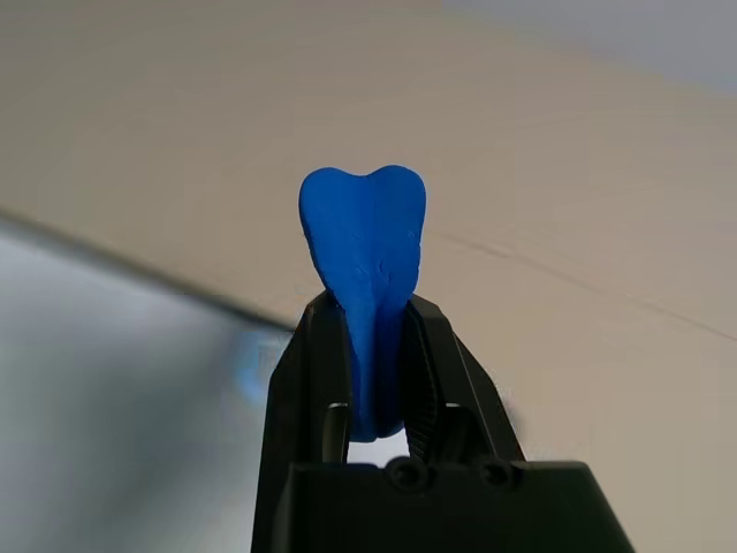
Q1. Range to the eraser at 363,270? Don't use digits.
A1. Eleven centimetres

Q2. Could you estimate how far the spot at 407,516 is from the camera? Don't use digits.
A2. Six centimetres

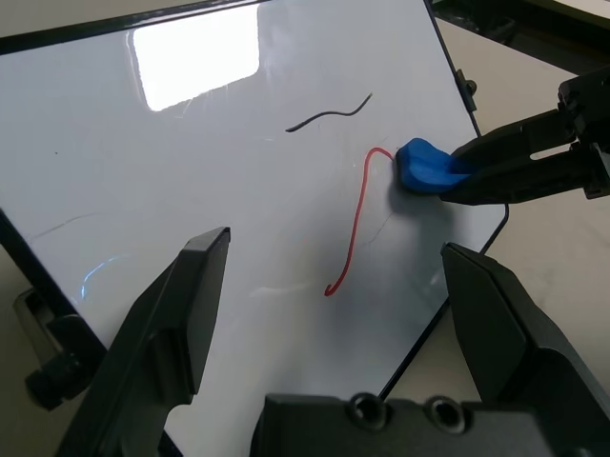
Q3. Range to the spot at 495,181? Don't use digits.
A3. Twenty-one centimetres

Q4. Could you estimate how far the spot at 462,156 is from the camera? Don't use digits.
A4. Twenty-three centimetres

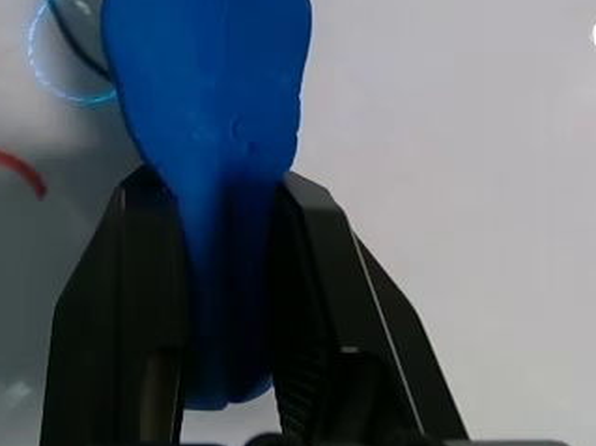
Q5. Range to the eraser at 212,77? Don't use digits.
A5. Eleven centimetres

Q6. Could you estimate how far the spot at 240,247 is from the camera? Don't use digits.
A6. Eleven centimetres

